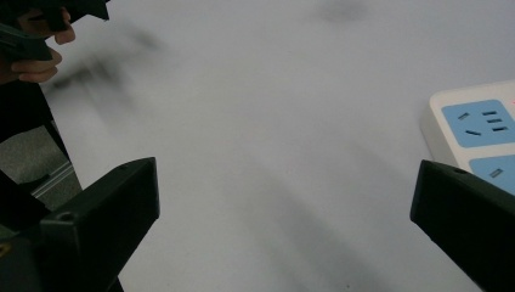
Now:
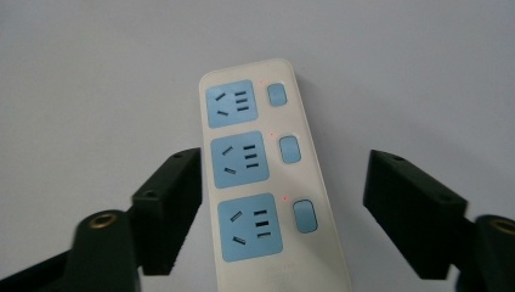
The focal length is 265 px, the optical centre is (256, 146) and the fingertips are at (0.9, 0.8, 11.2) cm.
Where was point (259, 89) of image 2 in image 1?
[513, 109]
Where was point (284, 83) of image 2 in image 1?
out of view
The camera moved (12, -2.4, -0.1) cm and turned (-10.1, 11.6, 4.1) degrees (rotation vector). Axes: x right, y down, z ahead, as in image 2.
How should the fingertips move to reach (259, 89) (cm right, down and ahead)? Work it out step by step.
In image 1: (513, 109)
Lens distortion: small
With the camera's turn undone = (513, 109) rotated by (10.1, -11.6, -4.1) degrees = (429, 54)
Disparity in x = 429 − 259 = 170 px
Pixels from centre = 429 − 256 = 173 px
Depth = (focal length × move right − pixels from centre × move ahead) / disparity = (265 × 12 − 173 × (-0.1)) / 170 = (3180 − (-17.3)) / 170 = 3197.3 / 170 = 18.8 cm
Right of the camera = (x − centre x) × depth / focal length = (259 − 256) × 18.8 / 265 = 0.2 cm
Down from the camera = (y − centre y) × depth / focal length = (89 − 146) × 18.8 / 265 = -4.0 cm
Offset = (right, down, depth) − fingertips = (0.2, -4.0, 18.8) − (0.9, 0.8, 11.2) = (-0.7, -4.8, 7.6) cm
Is that point where the fingertips would close? no
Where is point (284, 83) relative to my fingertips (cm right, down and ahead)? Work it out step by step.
In image 1: out of view, so can't triangulate
Depth by eye ≈ 18.5 cm
Right of the camera = (x − centre x) × depth / focal length = (284 − 256) × 18.5 / 265 = 2.0 cm
Down from the camera = (y − centre y) × depth / focal length = (83 − 146) × 18.5 / 265 = -4.4 cm
Offset = (right, down, depth) − fingertips = (2.0, -4.4, 18.5) − (0.9, 0.8, 11.2) = (1.1, -5.2, 7.3) cm
Is that point where the fingertips would close? no
